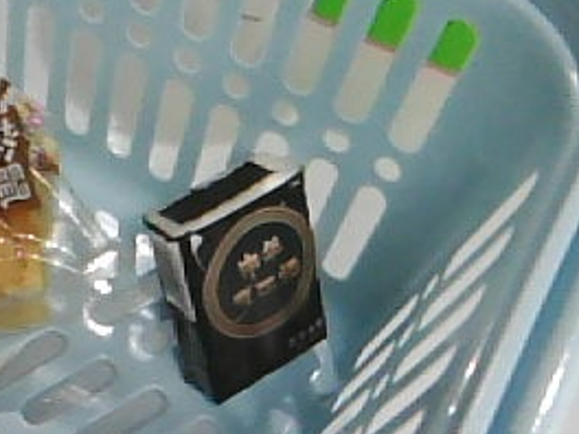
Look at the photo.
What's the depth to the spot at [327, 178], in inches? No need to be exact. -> approximately 15 in
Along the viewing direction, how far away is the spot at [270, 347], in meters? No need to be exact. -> approximately 0.39 m
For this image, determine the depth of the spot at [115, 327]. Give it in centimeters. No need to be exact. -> approximately 40 cm
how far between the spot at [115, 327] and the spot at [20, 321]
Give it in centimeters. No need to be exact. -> approximately 4 cm
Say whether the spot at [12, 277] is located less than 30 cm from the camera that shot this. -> no
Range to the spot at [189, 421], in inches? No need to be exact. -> approximately 15 in
